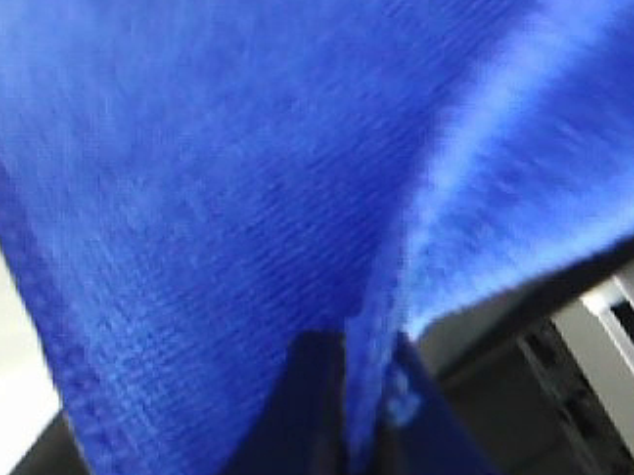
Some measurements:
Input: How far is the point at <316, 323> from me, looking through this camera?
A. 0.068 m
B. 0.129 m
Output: B.
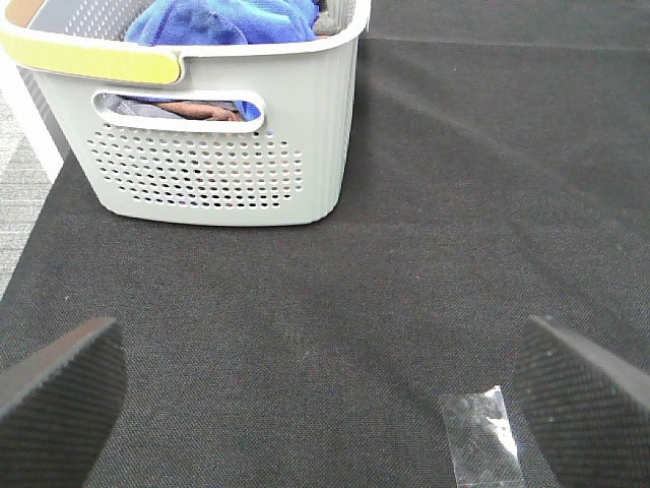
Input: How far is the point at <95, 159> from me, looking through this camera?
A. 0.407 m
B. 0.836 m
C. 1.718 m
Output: A.
